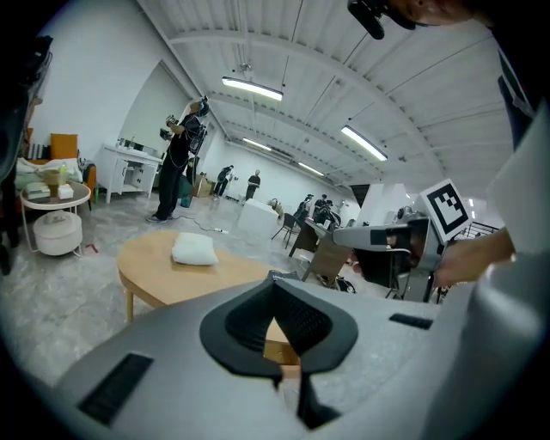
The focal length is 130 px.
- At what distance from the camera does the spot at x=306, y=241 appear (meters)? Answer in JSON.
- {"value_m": 2.19}
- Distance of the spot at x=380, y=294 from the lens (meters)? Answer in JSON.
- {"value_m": 2.03}
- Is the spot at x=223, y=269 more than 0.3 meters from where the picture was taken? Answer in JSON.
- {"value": true}
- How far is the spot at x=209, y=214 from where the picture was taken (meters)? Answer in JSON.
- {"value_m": 2.68}
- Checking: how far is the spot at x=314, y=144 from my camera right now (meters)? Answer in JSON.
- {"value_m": 3.70}
